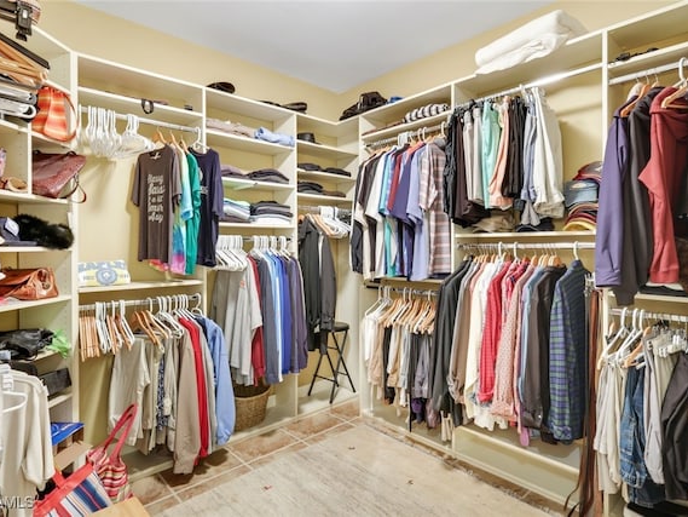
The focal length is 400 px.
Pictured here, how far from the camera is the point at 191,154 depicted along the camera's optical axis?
2560 mm

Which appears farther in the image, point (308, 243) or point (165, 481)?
point (308, 243)

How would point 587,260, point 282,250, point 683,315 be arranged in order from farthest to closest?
1. point 282,250
2. point 587,260
3. point 683,315

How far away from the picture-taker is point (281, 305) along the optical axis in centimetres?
295

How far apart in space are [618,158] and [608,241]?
0.37 meters

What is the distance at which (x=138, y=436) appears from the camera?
231 centimetres

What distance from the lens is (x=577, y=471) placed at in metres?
2.14

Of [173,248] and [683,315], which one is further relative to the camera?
[173,248]

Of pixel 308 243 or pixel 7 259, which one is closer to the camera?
pixel 7 259

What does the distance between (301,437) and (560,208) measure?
2.32m

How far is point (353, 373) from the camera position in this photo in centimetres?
391

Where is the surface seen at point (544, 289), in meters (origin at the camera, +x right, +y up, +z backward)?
(1.06, -0.17, -2.12)

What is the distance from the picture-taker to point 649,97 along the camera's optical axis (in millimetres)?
1749

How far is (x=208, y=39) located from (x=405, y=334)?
2658mm

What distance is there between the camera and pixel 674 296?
5.74ft

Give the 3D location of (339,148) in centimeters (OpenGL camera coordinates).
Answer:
(-5, 108, -390)

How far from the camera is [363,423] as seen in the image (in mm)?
3210

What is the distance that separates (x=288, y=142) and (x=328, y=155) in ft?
2.39

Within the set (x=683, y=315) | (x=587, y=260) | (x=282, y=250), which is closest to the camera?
(x=683, y=315)

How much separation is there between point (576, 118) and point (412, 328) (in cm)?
168

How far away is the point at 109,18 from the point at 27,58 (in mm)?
1179

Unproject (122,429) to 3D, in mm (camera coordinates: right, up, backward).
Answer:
(-1312, -1010, -2339)

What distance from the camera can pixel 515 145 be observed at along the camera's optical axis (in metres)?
2.24
